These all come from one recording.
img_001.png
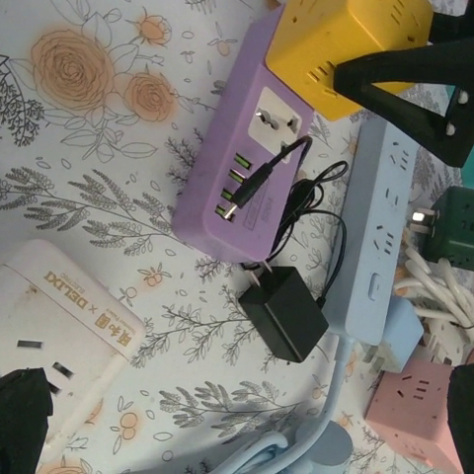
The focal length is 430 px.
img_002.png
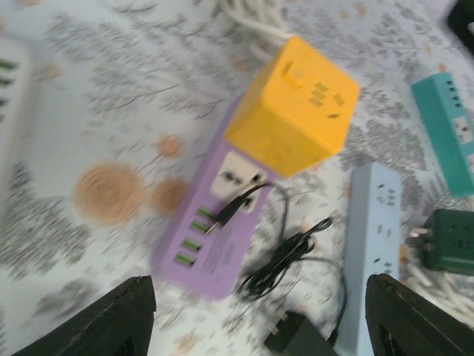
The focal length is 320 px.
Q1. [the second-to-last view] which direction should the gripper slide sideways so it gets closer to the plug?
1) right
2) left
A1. 1)

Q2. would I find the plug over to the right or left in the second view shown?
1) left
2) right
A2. 2)

